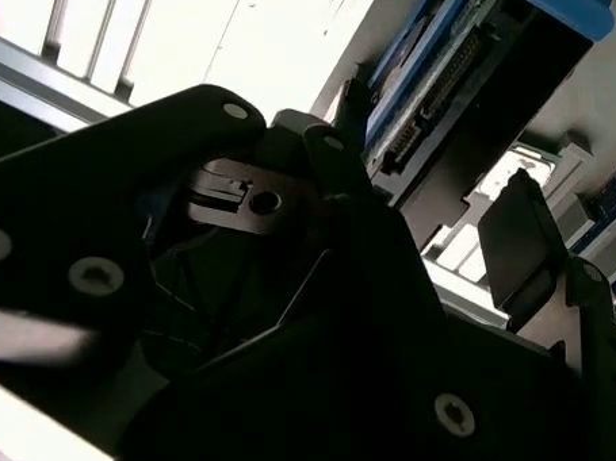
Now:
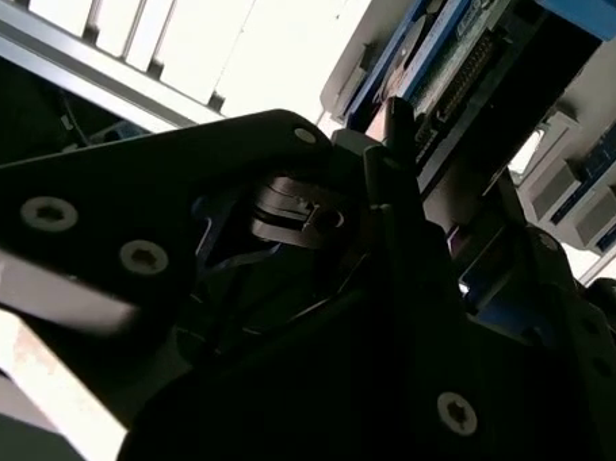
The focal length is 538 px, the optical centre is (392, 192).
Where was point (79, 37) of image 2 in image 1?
[37, 55]
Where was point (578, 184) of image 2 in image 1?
[592, 224]
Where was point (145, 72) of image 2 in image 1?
[112, 94]
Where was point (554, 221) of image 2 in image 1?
hidden
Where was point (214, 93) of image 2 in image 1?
hidden
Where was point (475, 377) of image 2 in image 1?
on the gripper
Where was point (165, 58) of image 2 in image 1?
[134, 78]
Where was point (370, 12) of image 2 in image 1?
[362, 30]
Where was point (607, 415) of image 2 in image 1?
on the gripper
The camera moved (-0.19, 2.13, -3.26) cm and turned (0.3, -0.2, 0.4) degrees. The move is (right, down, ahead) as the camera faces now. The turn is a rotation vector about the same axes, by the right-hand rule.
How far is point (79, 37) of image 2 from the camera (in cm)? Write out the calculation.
In image 1: (37, 55)
Lens distortion: small
Corrected for the turn = (37, 55) rotated by (-0.3, 0.2, -0.4) degrees = (39, 61)
Parallax in x = 39 − 79 = -40 px
Pixels from centre = 39 − 392 = -353 px
Depth = (focal length × move right − pixels from centre × move ahead) / parallax = (538 × (-0.19) − (-353) × (-3.26)) / (-40) = (-102.22 − 1150.78) / (-40) = -1253 / (-40) = 31.3 cm
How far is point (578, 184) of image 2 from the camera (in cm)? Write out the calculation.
In image 1: (592, 224)
Lens distortion: small
Corrected for the turn = (592, 224) rotated by (-0.3, 0.2, -0.4) degrees = (594, 225)
Parallax in y = 225 − 184 = 41 px
Pixels from centre = 225 − 192 = 33 px
Depth = (focal length × move down − pixels from centre × move ahead) / parallax = (538 × 2.13 − 33 × (-3.26)) / 41 = (1145.94 − (-107.58)) / 41 = 1253.52 / 41 = 30.6 cm
